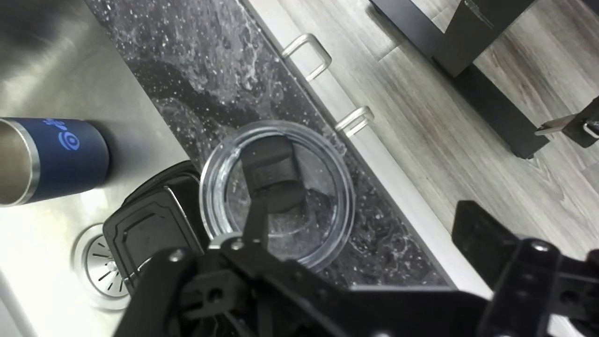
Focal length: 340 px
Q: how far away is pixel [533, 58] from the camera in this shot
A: Roughly 835 millimeters.
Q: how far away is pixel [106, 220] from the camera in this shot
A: Roughly 372 millimeters.
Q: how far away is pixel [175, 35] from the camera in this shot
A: Roughly 231 millimeters.
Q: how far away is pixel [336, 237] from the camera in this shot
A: Roughly 192 millimeters.
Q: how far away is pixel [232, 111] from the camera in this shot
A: Roughly 224 millimeters.
